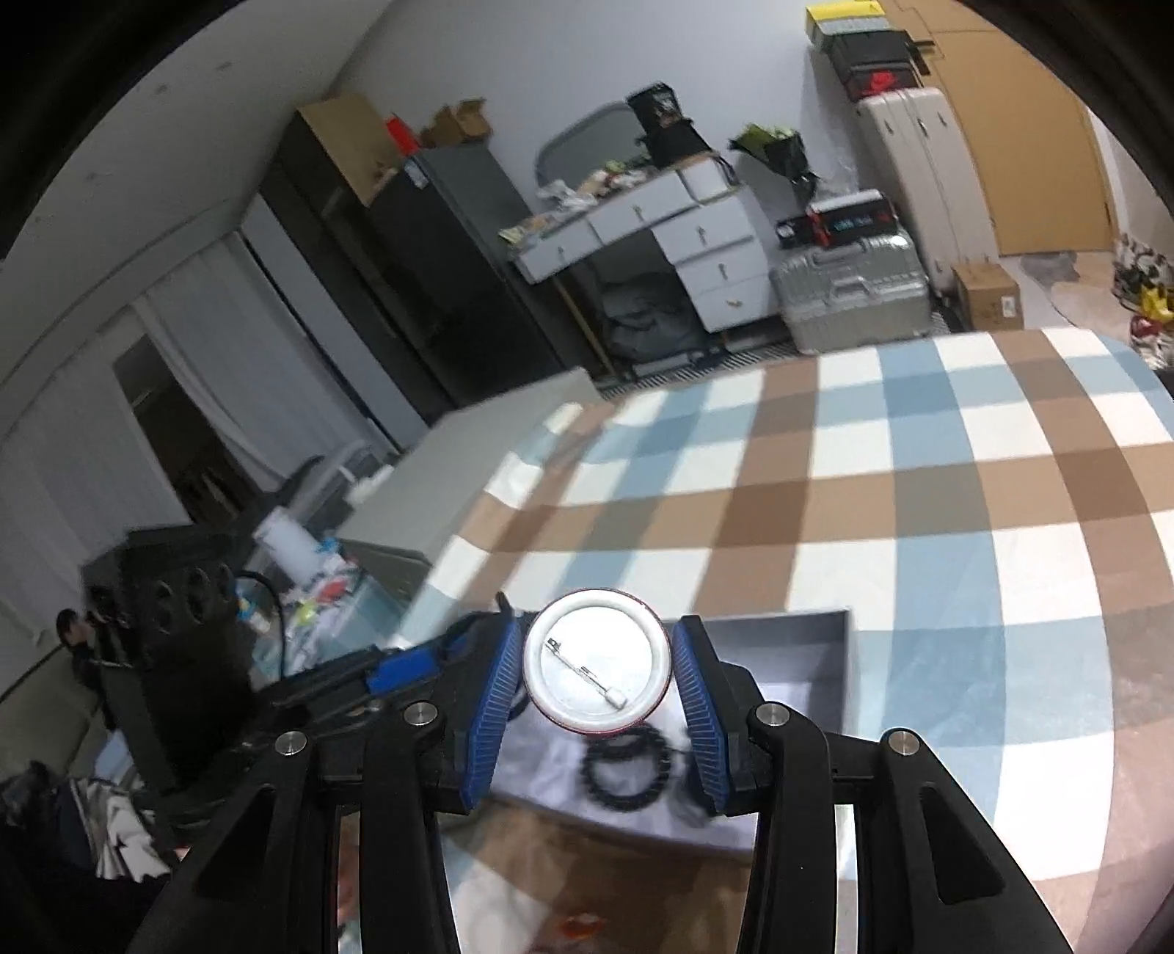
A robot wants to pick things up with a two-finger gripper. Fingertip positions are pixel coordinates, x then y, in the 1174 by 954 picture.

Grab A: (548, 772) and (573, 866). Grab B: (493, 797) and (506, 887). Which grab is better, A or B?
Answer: A

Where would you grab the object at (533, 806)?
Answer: [[552, 842], [572, 793]]

